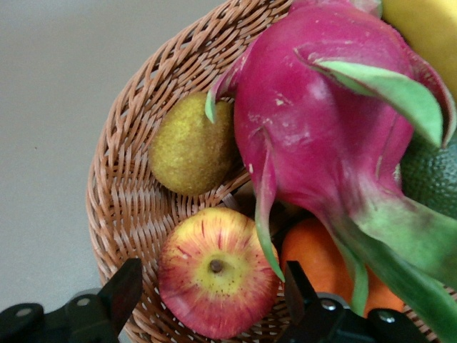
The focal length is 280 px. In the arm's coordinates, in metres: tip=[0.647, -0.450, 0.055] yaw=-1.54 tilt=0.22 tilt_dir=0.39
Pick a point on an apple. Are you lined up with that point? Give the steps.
Apple: at (218, 271)
Going straight down, the gripper lands at: (213, 279)
Gap right in the image ≈ 0.005 m
Gap up in the image ≈ 0.008 m
Image right, in the arm's axes = (cos(yaw), sin(yaw)) = (cos(-1.54), sin(-1.54)) = (0.031, -1.000)
Image up, in the arm's axes = (-sin(yaw), cos(yaw)) = (1.000, 0.031)
Move = gap right * image right + gap up * image up = 0.005 * (0.031, -1.000) + 0.008 * (1.000, 0.031) = (0.008, -0.005) m
New position = tip + move = (0.647, -0.450) + (0.008, -0.005) = (0.655, -0.455) m
Length of the move = sqrt(0.008^2 + (-0.005)^2) = 0.009 m
Lined up (within 0.02 m)? 0.009 < 0.02, so yes
